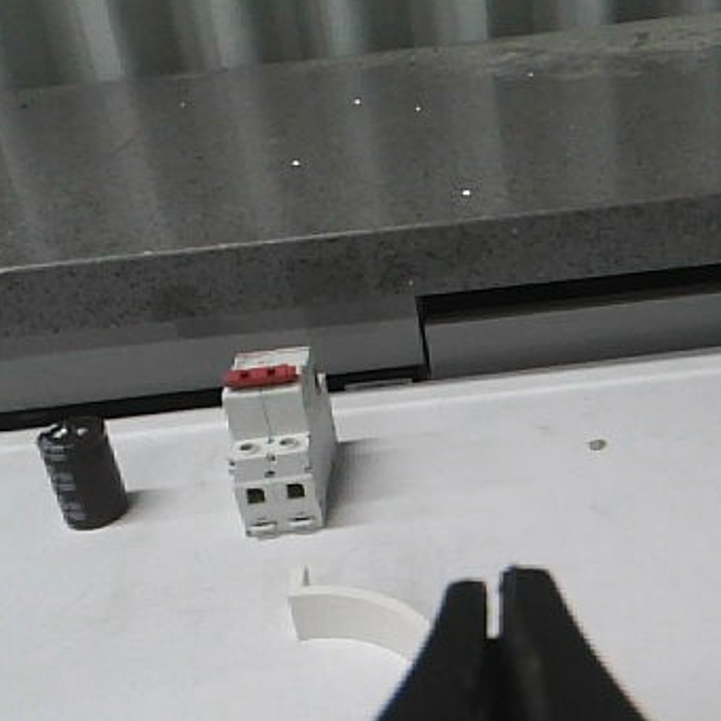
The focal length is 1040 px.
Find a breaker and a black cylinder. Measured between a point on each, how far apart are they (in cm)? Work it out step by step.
Breaker: at (275, 396), depth: about 45.6 cm
Black cylinder: at (72, 447), depth: about 47.6 cm
Gap across the image: about 9.9 cm
Depth gap = 47.6 - 45.6 = 2.0 cm
Total distance = sqrt(gap across the image^2 + depth gap^2) = sqrt(9.9^2 + 2.0^2) = 10.1 cm
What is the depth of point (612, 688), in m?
0.088
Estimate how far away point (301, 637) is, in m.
0.406
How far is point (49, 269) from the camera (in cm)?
54.2
